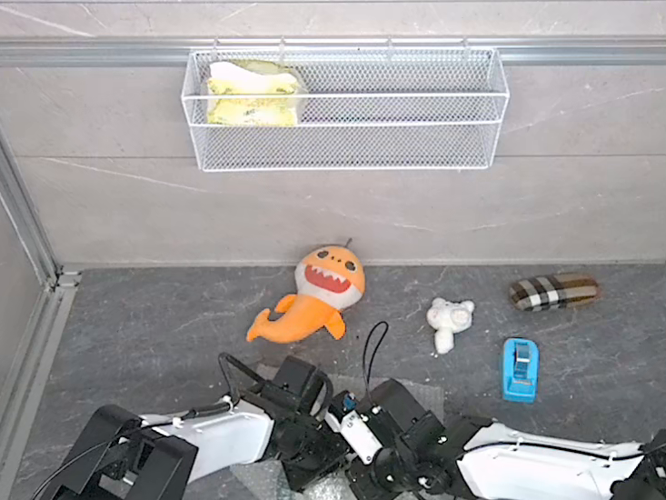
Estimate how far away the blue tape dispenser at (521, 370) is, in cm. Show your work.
Physical size ≈ 10.9 cm
Edge pixels: (521, 335), (521, 404)
Size in the image = 404 - 335 = 69 px
Focal length ≈ 660 px
Depth = focal length × physical size / size in the image = 660 × 10.9 / 69 = 104.3 cm
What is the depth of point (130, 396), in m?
1.069
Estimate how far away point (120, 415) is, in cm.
56.2
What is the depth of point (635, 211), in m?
1.168
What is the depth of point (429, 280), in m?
1.209
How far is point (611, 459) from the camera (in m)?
0.542
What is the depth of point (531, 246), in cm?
123.7
